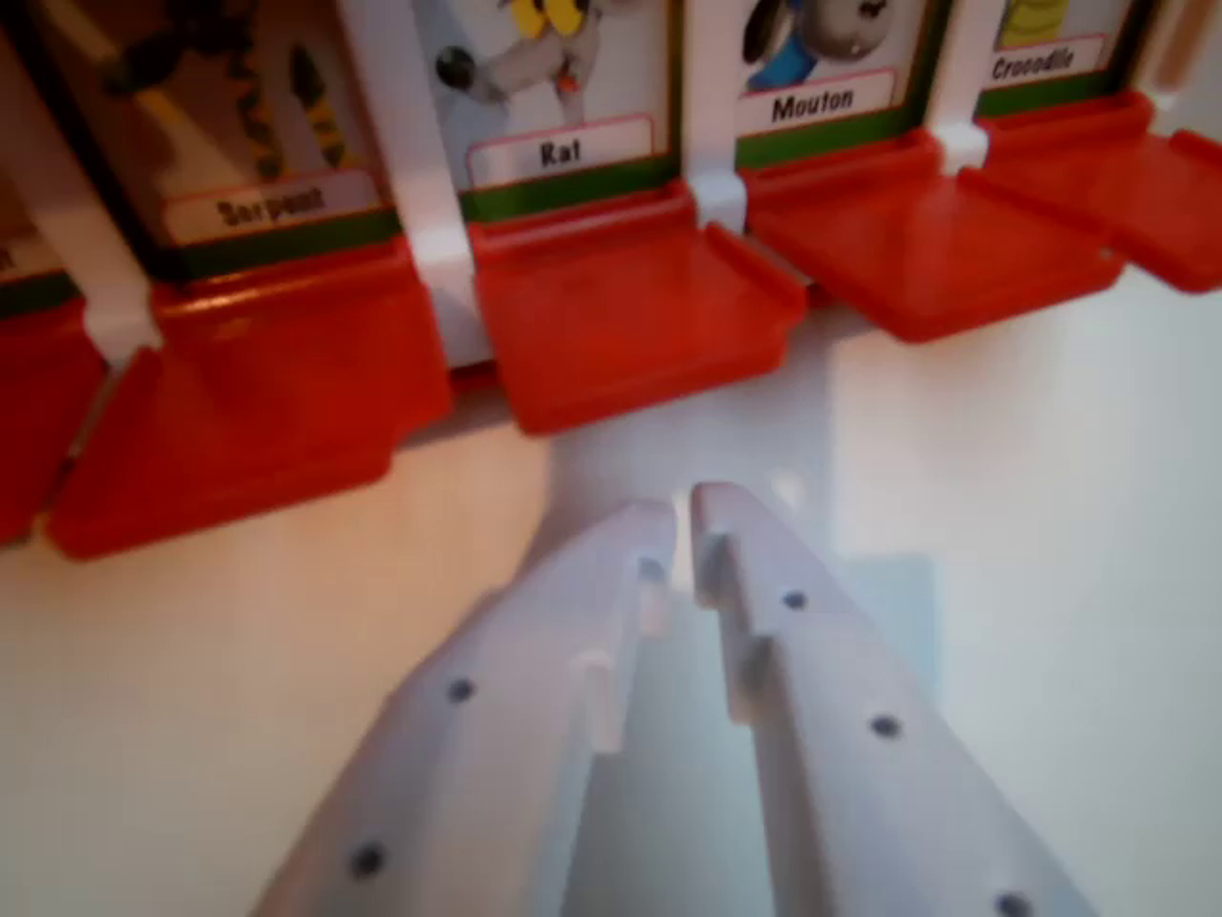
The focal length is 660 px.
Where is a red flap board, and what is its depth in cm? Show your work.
Location: (621, 306)
Opposite edges: (491, 335), (767, 258)
Size in the image = sqrt((767 - 491)^2 + (335 - 258)^2) = 287 px
Physical size ≈ 2.7 cm
Depth = focal length * physical size / size in the image = 660 * 2.7 / 287 = 6.2 cm
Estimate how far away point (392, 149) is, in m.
0.064
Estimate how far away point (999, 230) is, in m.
0.067
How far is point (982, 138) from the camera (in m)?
0.080
